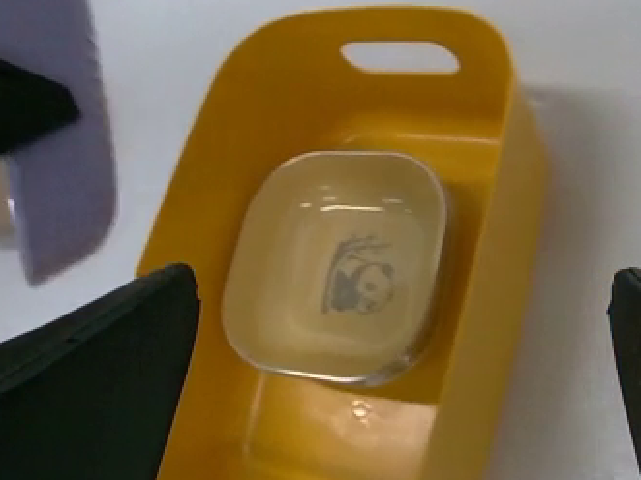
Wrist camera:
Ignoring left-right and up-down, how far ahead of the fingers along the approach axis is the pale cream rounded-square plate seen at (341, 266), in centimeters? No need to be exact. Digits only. 20
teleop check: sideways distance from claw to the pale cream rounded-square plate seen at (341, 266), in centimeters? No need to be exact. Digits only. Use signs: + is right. -5
